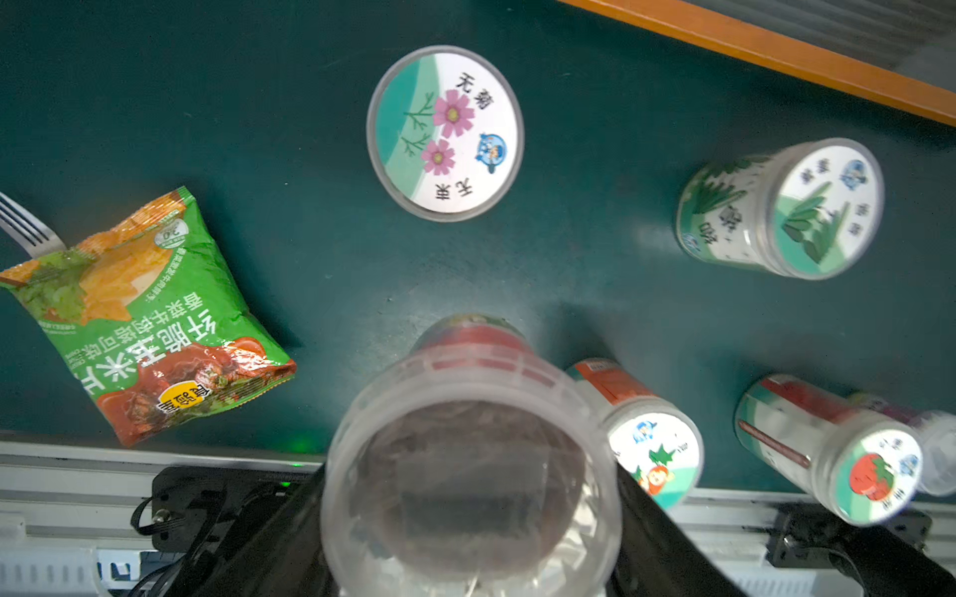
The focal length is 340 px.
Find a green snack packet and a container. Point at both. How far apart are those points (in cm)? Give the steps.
Green snack packet: pixel (134, 301), depth ≈ 21.6 cm
Container: pixel (784, 212), depth ≈ 20.9 cm
Offset across the image ≈ 41.7 cm
Depth offset = 21.6 − 20.9 = 0.7 cm
Total distance = √(offset across the image² + depth offset²) = √(41.7² + 0.7²) = 41.7 cm
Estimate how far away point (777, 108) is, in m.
0.287
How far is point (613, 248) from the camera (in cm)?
29.1
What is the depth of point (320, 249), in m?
0.263
